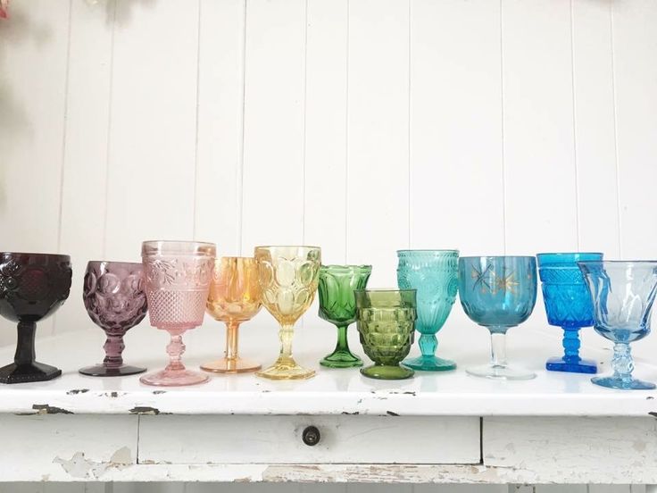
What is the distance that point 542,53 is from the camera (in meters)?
1.33

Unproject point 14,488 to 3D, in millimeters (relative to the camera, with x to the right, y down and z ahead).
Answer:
(-800, 616, 1229)

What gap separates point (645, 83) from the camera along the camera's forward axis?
133 cm

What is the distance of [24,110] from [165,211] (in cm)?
47

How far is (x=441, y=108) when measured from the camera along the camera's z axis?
4.31ft

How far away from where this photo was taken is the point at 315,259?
2.20 feet

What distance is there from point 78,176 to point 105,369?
2.64 ft

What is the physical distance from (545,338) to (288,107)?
86 centimetres

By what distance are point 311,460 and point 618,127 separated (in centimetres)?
125

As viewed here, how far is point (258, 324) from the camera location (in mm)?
1279

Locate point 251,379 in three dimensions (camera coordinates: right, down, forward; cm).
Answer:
(-10, 17, 63)

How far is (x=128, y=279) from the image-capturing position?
0.67 meters

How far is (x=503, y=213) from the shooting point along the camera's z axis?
1.30 m

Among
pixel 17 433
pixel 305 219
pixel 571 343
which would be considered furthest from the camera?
pixel 305 219

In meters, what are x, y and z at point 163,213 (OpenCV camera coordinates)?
(-0.44, -0.09, 1.28)

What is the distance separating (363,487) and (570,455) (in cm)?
80

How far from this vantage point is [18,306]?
0.62 m

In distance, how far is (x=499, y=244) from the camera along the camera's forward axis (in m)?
1.29

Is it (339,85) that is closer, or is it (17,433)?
(17,433)

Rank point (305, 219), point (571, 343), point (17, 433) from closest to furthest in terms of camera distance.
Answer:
1. point (17, 433)
2. point (571, 343)
3. point (305, 219)

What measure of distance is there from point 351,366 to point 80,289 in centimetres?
90

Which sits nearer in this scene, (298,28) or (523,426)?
(523,426)

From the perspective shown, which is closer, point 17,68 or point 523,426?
point 523,426
